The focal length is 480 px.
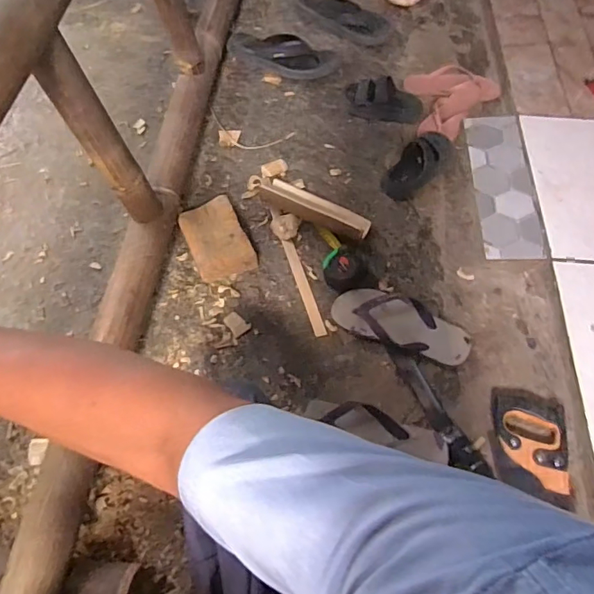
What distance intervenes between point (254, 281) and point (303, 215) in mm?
175

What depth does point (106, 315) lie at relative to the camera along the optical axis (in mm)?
782

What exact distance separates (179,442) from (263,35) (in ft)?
3.962

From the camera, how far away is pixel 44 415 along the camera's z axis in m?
0.316

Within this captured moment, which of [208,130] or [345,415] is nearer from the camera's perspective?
[345,415]

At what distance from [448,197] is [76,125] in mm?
719

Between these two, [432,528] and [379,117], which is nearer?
[432,528]

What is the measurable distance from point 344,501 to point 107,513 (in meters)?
0.636

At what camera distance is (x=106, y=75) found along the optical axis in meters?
1.175

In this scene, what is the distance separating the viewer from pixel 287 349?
0.893 metres

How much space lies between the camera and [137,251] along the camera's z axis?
84.2 centimetres

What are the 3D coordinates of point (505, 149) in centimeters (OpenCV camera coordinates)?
(45.8, -32.6, 106.4)

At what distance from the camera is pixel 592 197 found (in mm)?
994

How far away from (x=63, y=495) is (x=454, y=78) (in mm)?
1168

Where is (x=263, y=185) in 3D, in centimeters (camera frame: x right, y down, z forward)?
(-7.1, -23.6, 102.4)

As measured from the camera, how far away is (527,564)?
0.173 meters

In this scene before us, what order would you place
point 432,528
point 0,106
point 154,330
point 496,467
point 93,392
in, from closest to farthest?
point 432,528 → point 93,392 → point 0,106 → point 496,467 → point 154,330

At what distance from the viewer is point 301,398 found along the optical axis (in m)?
0.851

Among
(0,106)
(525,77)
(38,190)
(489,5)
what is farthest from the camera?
(489,5)

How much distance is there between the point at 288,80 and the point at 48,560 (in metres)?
1.073

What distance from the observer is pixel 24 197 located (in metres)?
1.031

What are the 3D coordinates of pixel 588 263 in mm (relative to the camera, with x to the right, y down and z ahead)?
(562, -65, 932)
